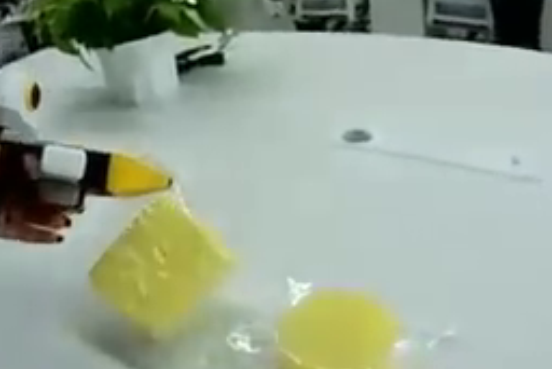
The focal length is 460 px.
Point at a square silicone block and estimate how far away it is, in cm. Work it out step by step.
Location: (162, 266)
Edges: (121, 312), (201, 225)
Apparent size = √((201 − 121)² + (312 − 225)²) = 118 px
True size ≈ 9.1 cm
Depth = focal length × true size ÷ apparent size = 460 × 9.1 ÷ 118 = 35.5 cm
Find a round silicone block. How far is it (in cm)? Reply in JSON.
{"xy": [335, 346], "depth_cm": 26.8}
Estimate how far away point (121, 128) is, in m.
0.772
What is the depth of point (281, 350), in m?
0.278
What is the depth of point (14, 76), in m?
0.328
